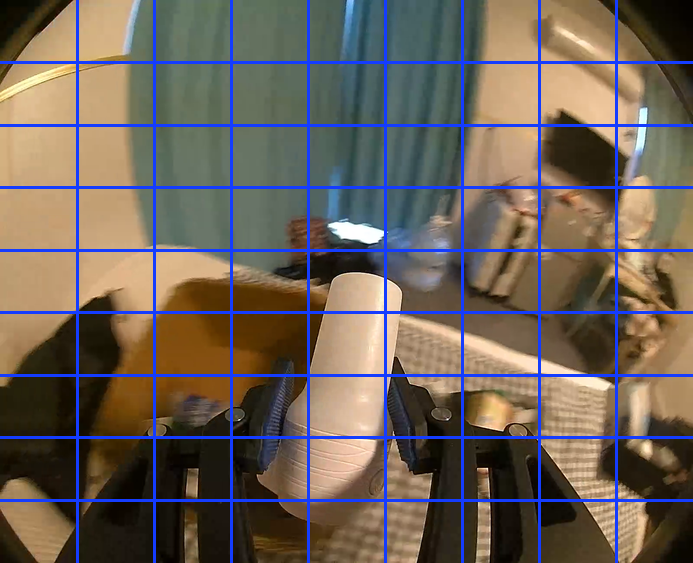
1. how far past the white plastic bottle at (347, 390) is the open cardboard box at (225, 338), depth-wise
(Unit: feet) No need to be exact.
1ft
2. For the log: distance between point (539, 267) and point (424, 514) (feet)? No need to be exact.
5ft
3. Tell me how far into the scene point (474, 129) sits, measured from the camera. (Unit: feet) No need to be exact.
4ft
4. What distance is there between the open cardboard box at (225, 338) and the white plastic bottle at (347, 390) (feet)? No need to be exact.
1ft
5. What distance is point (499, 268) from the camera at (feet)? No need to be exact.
5ft
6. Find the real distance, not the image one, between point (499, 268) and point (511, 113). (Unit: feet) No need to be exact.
3ft
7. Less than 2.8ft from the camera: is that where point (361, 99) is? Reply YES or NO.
NO
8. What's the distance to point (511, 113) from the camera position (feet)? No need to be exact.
4ft
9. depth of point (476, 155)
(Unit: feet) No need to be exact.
5ft
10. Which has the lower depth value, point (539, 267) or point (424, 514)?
point (424, 514)
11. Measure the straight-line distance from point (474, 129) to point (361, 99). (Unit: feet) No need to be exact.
3ft
